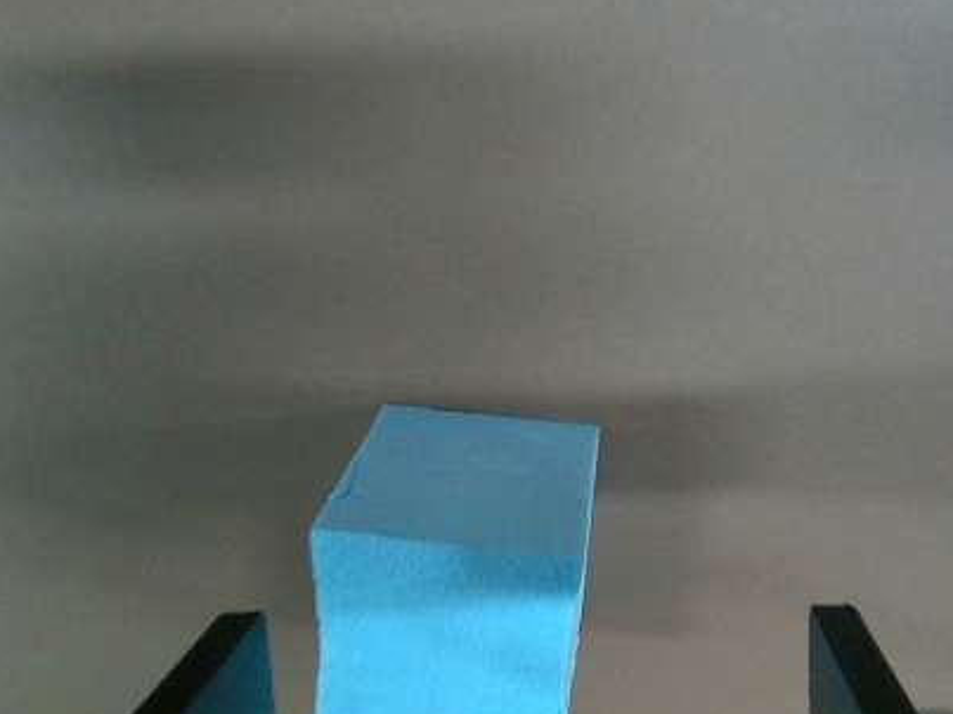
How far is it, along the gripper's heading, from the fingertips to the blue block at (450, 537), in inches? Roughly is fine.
1 in along the approach axis.
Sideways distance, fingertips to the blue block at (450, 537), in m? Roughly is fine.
0.02 m left to line up with the blue block at (450, 537).
